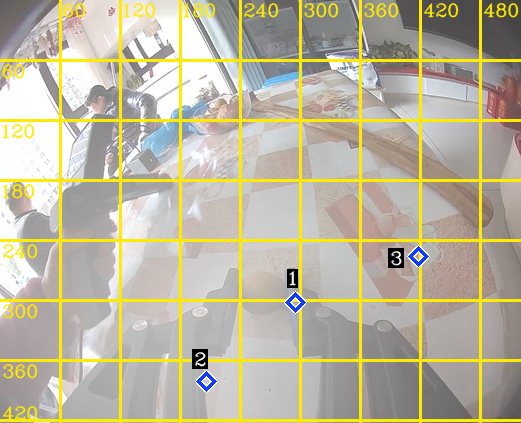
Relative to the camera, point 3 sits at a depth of 4.0 inches.
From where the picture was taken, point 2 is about 3.9 inches away.
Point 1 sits 3.3 inches from the camera.
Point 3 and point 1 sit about 3.6 inches from each other.
